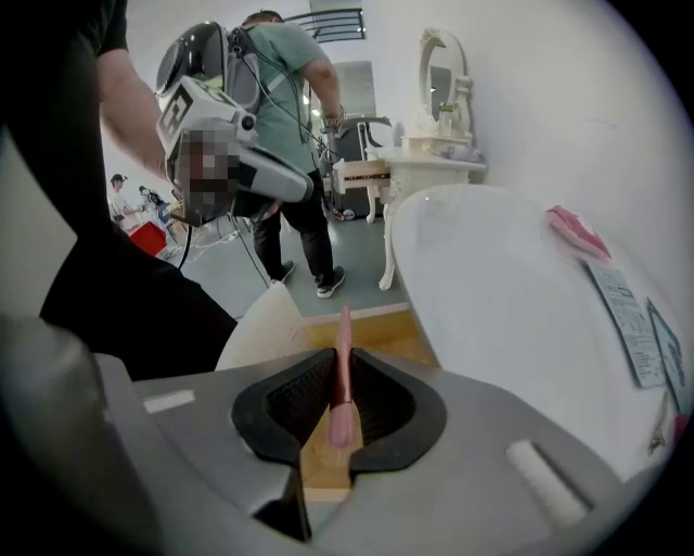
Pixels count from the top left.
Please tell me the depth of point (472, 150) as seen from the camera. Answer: 485 mm from the camera.
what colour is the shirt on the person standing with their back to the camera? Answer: green
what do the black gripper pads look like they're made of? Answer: rubber or soft plastic
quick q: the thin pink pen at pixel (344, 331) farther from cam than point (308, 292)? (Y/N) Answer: N
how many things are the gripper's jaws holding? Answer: just one
